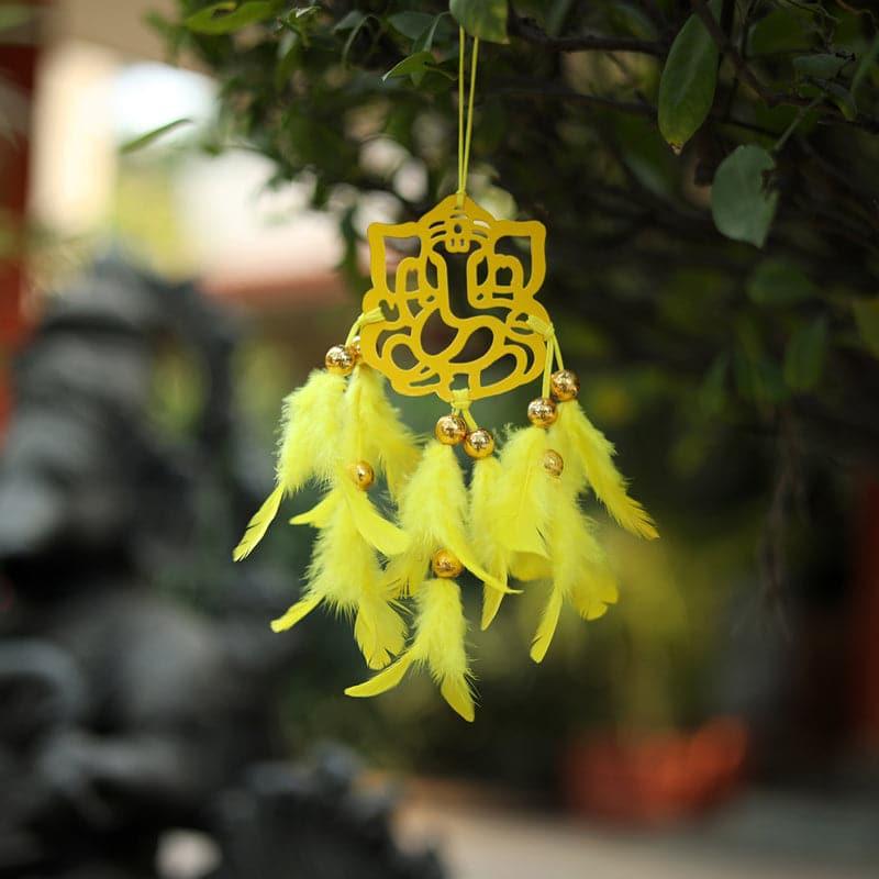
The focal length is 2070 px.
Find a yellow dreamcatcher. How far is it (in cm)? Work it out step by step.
Location: (431, 475)
Endpoints: (447, 700), (464, 35)
Size in the image = sqrt((464 - 447)**2 + (700 - 35)**2) = 665 px
Actual size ~ 26.9 cm
Distance = focal length * actual size / size in the image = 2070 * 26.9 / 665 = 83.7 cm
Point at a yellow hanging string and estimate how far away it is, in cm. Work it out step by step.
Location: (470, 115)
Endpoints: (459, 206), (462, 28)
Size in the image = sqrt((462 - 459)**2 + (206 - 28)**2) = 178 px
Actual size ~ 7.4 cm
Distance = focal length * actual size / size in the image = 2070 * 7.4 / 178 = 86.1 cm
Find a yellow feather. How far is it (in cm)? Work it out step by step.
Location: (300, 448)
Endpoints: (238, 560), (333, 376)
Size in the image = sqrt((333 - 238)**2 + (560 - 376)**2) = 207 px
Actual size ~ 8.4 cm
Distance = focal length * actual size / size in the image = 2070 * 8.4 / 207 = 84.0 cm
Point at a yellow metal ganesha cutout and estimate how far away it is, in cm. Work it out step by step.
Location: (433, 301)
Endpoints: (440, 396), (475, 202)
Size in the image = sqrt((475 - 440)**2 + (396 - 202)**2) = 197 px
Actual size ~ 8.0 cm
Distance = focal length * actual size / size in the image = 2070 * 8.0 / 197 = 84.1 cm
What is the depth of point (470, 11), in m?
0.793
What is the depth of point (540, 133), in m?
1.009
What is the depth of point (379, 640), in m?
0.828
